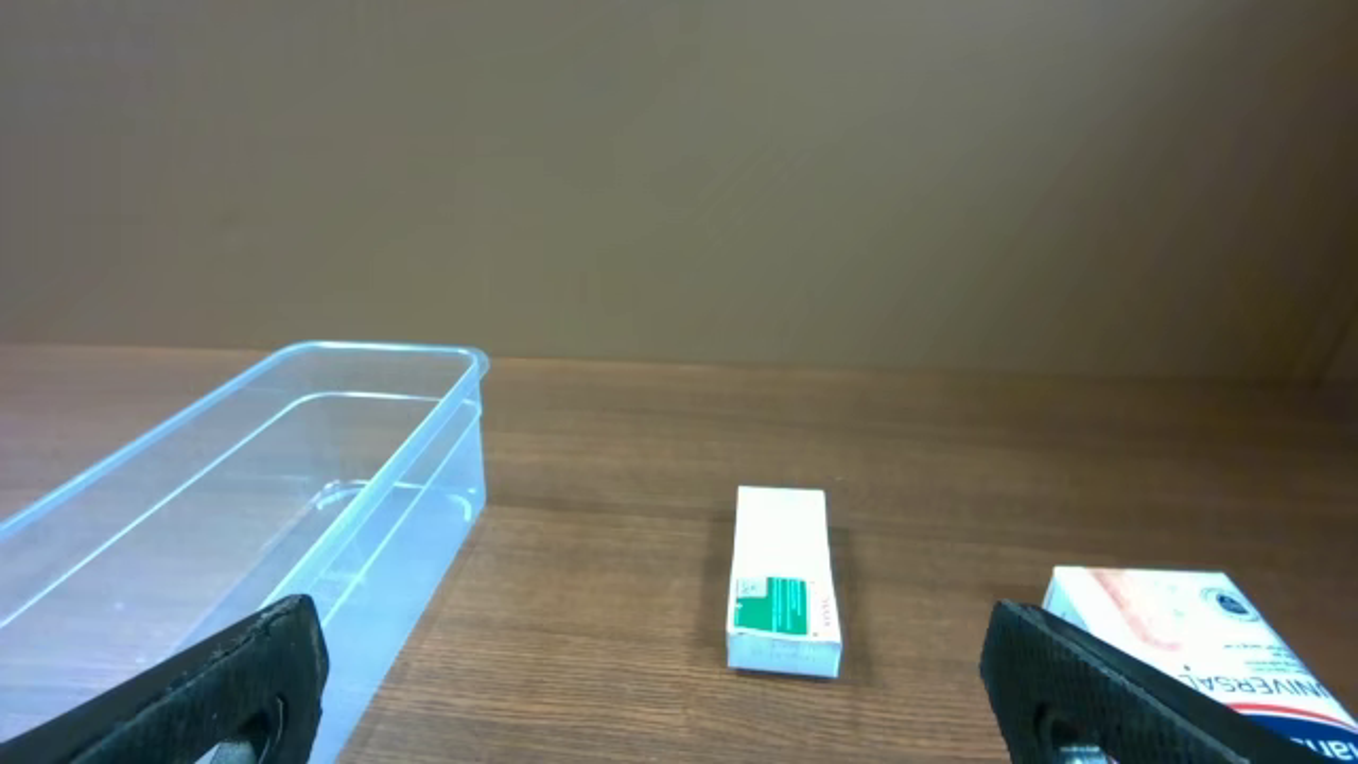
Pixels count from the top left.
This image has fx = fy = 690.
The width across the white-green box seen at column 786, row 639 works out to 5.0 centimeters.
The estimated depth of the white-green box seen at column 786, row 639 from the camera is 30.7 centimeters.
